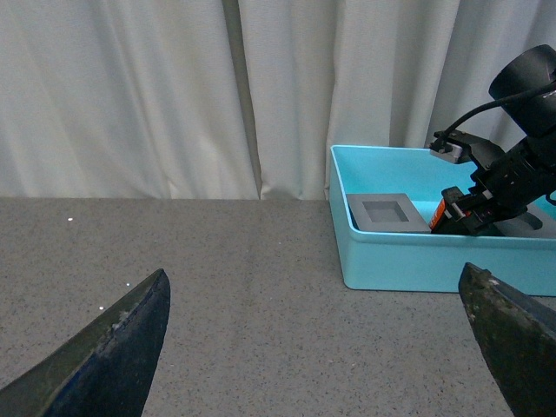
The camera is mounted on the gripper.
Does the box at (379, 260) appear on the left or right relative to the tool tip? right
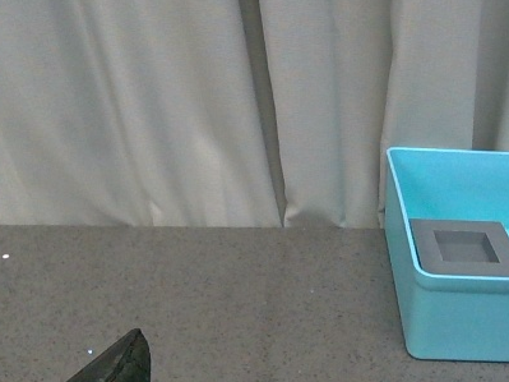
Does the box at (471, 317) appear on the left or right relative to the tool tip? right
